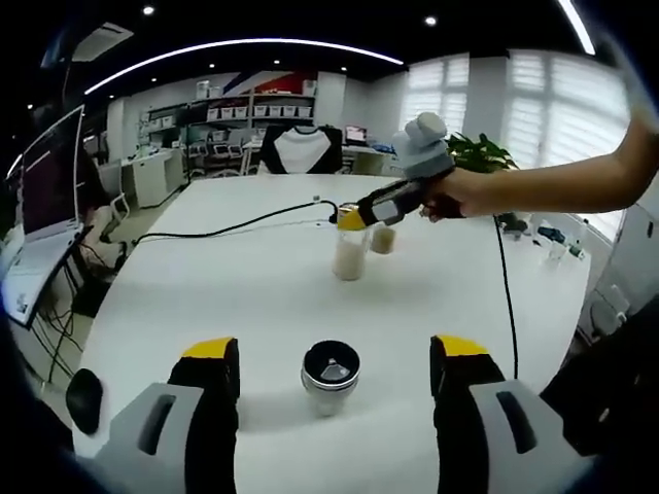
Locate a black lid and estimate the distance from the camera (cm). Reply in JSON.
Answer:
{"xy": [331, 377], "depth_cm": 13.3}

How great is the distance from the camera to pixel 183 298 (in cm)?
27.4

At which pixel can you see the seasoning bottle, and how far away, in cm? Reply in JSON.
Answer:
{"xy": [349, 253], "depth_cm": 34.5}

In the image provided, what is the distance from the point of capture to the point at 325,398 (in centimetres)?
13.5

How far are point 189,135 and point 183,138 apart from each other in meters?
0.15

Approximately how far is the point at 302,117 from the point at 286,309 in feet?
15.94

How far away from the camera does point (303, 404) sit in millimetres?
179

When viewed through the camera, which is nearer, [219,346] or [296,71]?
[219,346]

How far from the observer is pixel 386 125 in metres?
4.03

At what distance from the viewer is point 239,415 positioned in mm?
153

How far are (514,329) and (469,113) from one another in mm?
3030

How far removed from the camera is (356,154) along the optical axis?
11.894 feet

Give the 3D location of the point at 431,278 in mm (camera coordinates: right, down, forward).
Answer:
(189, 65, 398)

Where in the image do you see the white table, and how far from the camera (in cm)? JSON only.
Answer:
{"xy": [205, 297], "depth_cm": 28.6}

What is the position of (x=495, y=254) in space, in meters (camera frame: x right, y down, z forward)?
(0.475, 0.028, 0.521)

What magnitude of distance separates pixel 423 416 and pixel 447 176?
0.28m

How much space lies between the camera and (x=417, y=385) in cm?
20.4

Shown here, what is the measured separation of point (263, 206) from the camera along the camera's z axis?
0.62 metres

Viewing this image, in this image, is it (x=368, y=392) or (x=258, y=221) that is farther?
(x=258, y=221)

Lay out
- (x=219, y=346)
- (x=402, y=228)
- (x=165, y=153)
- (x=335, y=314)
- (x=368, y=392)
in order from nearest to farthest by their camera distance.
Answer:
(x=219, y=346), (x=368, y=392), (x=335, y=314), (x=402, y=228), (x=165, y=153)
